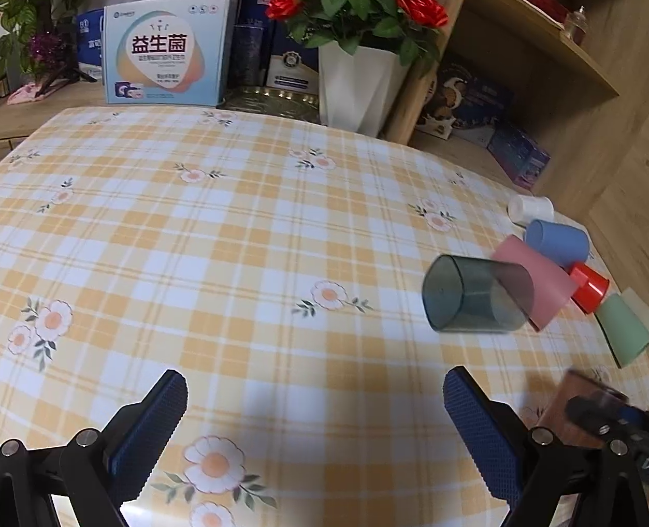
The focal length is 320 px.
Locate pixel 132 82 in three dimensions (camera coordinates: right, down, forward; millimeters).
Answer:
(-394, -386, 499)

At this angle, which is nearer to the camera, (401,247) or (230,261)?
(230,261)

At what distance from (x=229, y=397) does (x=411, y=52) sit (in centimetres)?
47.3

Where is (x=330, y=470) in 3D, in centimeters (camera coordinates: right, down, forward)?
(0.5, 13.3, 17.5)

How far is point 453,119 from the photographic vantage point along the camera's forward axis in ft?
2.266

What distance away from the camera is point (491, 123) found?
2.466 feet

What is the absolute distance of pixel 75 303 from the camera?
20.2 cm

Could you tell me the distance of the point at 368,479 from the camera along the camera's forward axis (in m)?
0.175

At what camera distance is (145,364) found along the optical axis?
191 millimetres

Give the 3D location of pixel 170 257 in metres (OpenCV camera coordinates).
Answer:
(-0.135, -0.006, 0.259)

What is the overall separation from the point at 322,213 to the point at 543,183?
25.45 inches

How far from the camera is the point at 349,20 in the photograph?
1.199 ft

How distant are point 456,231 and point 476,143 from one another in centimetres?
56.7

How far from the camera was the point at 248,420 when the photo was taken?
0.611 ft

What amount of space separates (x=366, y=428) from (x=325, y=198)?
259 mm

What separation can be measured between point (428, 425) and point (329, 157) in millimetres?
369

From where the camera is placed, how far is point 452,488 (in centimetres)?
17.7

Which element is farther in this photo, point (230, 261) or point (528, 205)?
point (528, 205)

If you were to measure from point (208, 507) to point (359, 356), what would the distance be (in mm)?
156

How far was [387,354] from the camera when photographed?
0.812 feet

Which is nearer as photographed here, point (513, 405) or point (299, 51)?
point (513, 405)

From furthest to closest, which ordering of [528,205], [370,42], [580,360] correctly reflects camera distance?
[528,205] → [370,42] → [580,360]

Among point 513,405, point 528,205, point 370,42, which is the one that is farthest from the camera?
point 528,205
